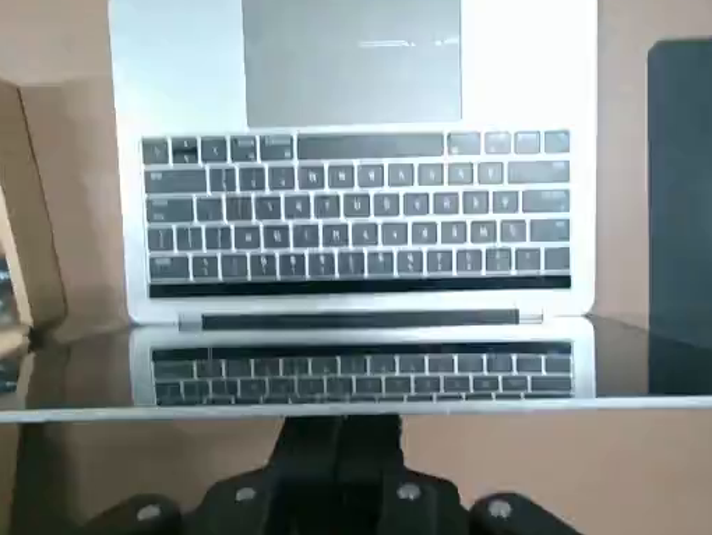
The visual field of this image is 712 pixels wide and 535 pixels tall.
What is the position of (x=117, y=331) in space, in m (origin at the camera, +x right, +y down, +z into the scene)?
(-0.156, 0.042, 0.360)

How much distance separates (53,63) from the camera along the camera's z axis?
0.354m

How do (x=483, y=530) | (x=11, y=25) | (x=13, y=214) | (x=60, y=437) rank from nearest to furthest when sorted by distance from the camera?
(x=483, y=530), (x=13, y=214), (x=11, y=25), (x=60, y=437)

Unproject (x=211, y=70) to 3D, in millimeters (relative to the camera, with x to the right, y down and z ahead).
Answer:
(-92, -125, 345)

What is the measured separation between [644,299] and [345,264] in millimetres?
199

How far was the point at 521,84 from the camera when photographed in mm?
335

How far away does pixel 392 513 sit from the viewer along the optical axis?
0.309 ft

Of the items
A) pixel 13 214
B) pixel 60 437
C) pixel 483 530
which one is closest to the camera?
pixel 483 530

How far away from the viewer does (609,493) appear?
1.188 feet

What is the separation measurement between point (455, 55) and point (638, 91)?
4.74 inches

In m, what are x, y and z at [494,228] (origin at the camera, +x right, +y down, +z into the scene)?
(0.089, -0.025, 0.344)

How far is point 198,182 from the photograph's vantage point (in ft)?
1.154

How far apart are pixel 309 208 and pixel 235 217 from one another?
48 millimetres

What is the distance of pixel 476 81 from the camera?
1.104 ft

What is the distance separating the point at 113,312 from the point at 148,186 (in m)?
0.088

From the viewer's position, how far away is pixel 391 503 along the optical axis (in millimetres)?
97

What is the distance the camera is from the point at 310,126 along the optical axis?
345 mm

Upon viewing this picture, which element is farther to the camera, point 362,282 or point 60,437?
point 60,437

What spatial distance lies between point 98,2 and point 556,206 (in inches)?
12.66

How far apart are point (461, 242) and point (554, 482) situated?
0.178 m

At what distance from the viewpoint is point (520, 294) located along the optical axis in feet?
1.141

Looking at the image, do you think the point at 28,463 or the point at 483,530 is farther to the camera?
the point at 28,463
